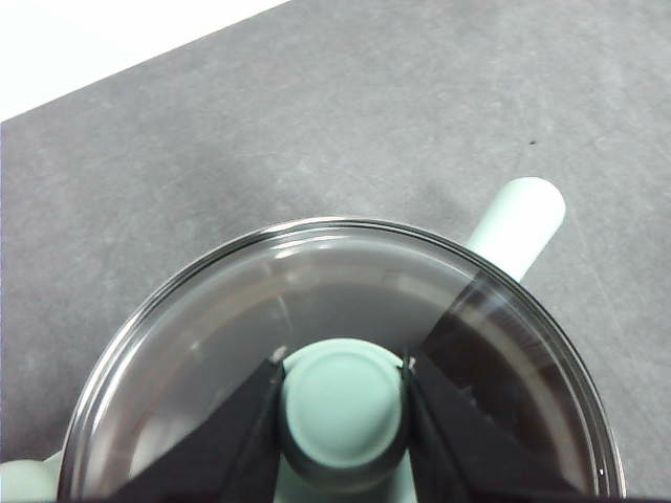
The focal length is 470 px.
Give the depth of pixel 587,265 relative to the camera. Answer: Approx. 13.4 inches
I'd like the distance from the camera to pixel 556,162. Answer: Approx. 15.3 inches
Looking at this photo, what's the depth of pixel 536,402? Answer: Approx. 6.3 inches
